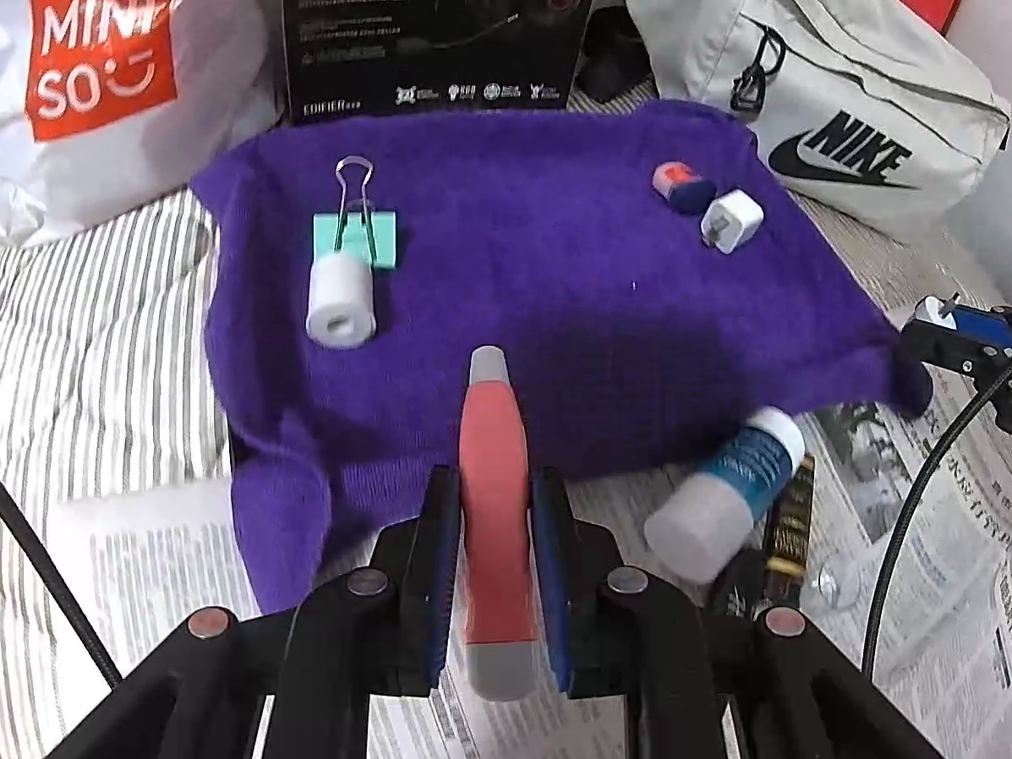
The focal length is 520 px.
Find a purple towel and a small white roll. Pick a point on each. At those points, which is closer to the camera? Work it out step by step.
Purple towel: pixel (639, 340), depth ≈ 24.6 cm
Small white roll: pixel (339, 321), depth ≈ 21.1 cm
Comparison: 21.1 < 24.6
Closer to the camera: small white roll
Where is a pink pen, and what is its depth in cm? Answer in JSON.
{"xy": [494, 458], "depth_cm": 12.0}
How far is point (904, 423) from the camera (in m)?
0.243
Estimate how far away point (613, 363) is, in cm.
23.6
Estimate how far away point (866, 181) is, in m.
0.321
